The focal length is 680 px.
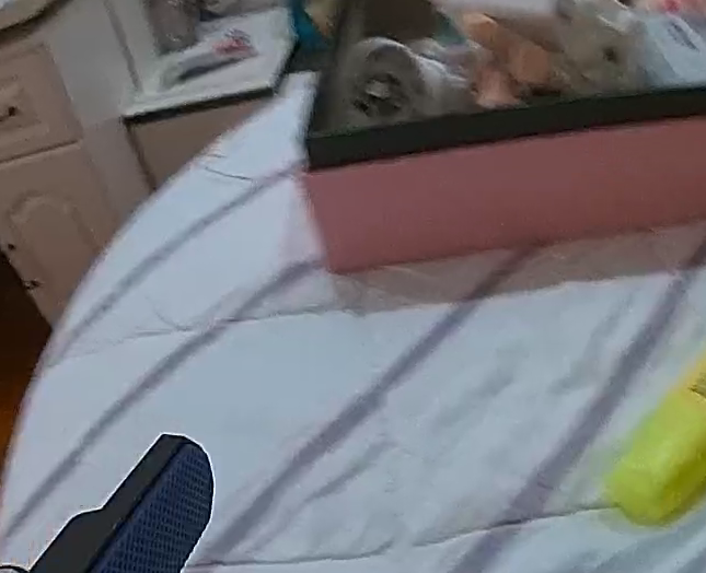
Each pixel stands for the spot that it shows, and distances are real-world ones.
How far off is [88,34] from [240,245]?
95.0cm

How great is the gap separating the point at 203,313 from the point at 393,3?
251 millimetres

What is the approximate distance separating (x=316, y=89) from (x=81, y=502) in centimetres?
17.5

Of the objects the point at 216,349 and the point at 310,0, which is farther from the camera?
the point at 310,0

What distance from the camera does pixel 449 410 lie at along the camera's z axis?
19.7cm

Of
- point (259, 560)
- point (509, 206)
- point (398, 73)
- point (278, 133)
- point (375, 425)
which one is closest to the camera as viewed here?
point (259, 560)

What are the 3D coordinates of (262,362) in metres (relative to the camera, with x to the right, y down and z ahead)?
(-0.031, 0.026, 0.229)

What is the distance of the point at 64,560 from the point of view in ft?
0.27

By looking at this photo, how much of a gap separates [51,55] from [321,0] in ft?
1.73

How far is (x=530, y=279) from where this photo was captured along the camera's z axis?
0.758ft

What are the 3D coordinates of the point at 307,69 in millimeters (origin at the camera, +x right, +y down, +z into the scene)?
(-91, -385, 1167)

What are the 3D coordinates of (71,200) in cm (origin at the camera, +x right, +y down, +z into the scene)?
(-49.5, -13.9, 109.8)

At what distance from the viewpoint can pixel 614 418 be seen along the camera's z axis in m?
0.18

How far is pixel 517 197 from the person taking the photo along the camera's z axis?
0.762 ft

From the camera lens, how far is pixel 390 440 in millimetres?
193

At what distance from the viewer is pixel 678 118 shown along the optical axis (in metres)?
0.21

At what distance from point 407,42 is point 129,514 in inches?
14.58

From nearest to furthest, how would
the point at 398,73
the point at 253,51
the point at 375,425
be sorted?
1. the point at 375,425
2. the point at 398,73
3. the point at 253,51

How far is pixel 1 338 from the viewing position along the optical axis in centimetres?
150.1

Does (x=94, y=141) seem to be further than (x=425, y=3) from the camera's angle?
Yes

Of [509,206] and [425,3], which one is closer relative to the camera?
[509,206]

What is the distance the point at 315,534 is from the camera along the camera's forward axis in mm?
175

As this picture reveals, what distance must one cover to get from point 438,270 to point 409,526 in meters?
0.10
